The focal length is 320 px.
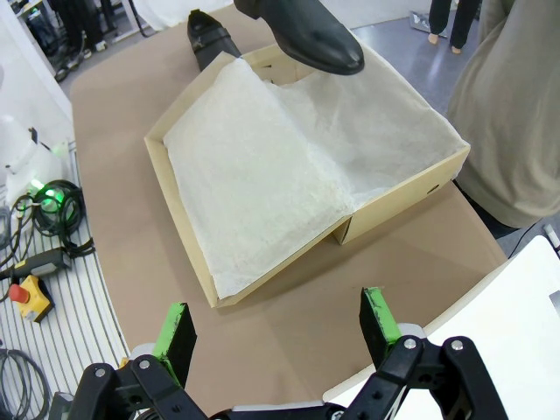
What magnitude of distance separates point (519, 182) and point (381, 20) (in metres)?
2.384

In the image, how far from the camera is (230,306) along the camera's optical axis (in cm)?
43.2

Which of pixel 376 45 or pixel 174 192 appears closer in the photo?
pixel 174 192

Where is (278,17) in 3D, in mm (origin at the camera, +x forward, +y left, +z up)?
(321, 2, 234)

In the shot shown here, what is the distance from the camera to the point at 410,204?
463 millimetres

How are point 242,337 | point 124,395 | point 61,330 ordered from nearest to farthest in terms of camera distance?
1. point 124,395
2. point 242,337
3. point 61,330

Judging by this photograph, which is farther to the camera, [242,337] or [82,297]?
[82,297]

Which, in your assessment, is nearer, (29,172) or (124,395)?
(124,395)

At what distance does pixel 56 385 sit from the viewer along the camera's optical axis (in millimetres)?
490

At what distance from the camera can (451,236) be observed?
1.485ft

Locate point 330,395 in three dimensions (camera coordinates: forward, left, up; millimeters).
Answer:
(333, -59, -214)

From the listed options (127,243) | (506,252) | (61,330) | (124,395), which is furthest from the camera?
(506,252)

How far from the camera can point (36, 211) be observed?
1.990 feet

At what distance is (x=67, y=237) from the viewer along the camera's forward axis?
0.632 meters

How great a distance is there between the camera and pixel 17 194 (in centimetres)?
59.3

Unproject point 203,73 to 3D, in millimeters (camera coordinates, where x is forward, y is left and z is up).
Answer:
(483, 129, 238)

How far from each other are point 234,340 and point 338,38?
0.404 meters

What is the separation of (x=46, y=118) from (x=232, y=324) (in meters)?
1.212

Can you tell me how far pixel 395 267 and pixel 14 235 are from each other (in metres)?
0.848

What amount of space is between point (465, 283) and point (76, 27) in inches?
119.96

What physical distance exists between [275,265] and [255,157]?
0.502 ft

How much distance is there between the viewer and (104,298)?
58.2cm

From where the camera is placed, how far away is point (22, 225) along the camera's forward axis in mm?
599
